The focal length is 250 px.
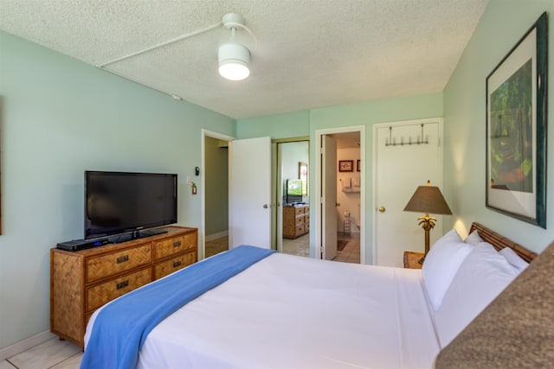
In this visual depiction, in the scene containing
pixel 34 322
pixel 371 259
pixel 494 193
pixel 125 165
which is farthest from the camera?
pixel 371 259

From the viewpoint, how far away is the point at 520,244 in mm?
1188

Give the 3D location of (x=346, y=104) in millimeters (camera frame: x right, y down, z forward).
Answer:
(1002, -1145, 3590)

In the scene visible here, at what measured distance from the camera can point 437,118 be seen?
310 cm

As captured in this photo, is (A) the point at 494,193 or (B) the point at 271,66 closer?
(A) the point at 494,193

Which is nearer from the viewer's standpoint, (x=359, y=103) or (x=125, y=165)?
(x=125, y=165)

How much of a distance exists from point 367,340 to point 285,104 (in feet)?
10.4

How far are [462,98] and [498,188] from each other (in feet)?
3.74

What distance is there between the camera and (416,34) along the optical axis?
1.93m

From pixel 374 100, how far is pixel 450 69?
1000mm

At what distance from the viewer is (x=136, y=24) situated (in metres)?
1.80

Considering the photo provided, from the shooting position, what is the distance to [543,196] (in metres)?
0.98

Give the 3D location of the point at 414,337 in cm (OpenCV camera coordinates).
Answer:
(62, 69, 112)

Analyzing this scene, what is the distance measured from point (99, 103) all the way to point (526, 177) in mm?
3248

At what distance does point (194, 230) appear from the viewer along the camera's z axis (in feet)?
9.59

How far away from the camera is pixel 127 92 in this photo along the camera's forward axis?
2.72 m

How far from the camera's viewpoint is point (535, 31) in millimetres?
1048

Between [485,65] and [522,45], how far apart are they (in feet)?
1.87

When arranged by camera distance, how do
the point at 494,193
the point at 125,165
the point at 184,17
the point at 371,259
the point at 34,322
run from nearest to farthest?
the point at 494,193 < the point at 184,17 < the point at 34,322 < the point at 125,165 < the point at 371,259

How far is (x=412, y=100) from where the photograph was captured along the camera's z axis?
3234 mm

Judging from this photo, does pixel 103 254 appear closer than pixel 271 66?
Yes

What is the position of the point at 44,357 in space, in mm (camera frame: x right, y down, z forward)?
(-1775, 1322, 1907)

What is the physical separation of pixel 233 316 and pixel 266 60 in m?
2.10
